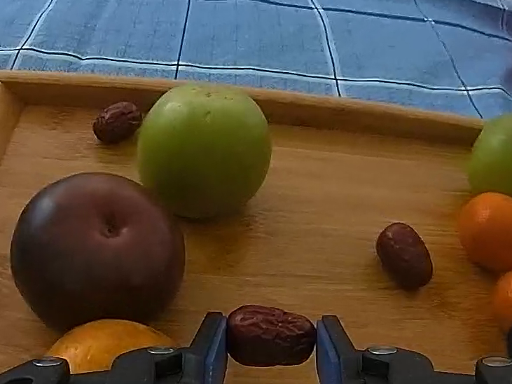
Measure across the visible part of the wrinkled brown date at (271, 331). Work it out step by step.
True span ≈ 1.8 cm
Endpoints: (271, 307), (271, 366)
Apparent span = 366 − 307 = 59 px
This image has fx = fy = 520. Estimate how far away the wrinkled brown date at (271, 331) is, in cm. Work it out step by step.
Distance from the camera = focal length × true span / apparent span = 520 × 1.8 / 59 = 15.9 cm
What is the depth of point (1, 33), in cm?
32.1
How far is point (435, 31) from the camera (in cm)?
44.2
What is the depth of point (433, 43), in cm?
42.6
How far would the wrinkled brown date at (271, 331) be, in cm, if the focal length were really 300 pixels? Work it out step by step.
Distance from the camera = focal length × true span / apparent span = 300 × 1.8 / 59 = 9.2 cm
